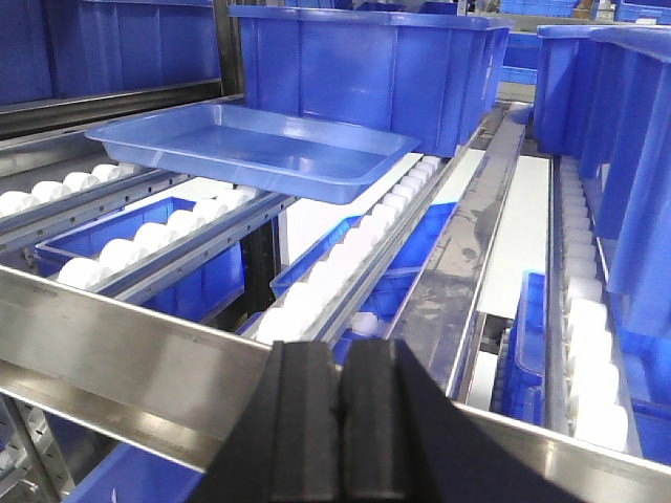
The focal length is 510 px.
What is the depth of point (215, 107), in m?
0.76
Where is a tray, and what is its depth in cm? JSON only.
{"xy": [263, 147], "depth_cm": 68.1}
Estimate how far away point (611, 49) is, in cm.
53.2
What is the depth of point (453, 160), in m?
0.69
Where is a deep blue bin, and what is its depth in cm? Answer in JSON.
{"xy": [356, 63], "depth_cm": 69.3}
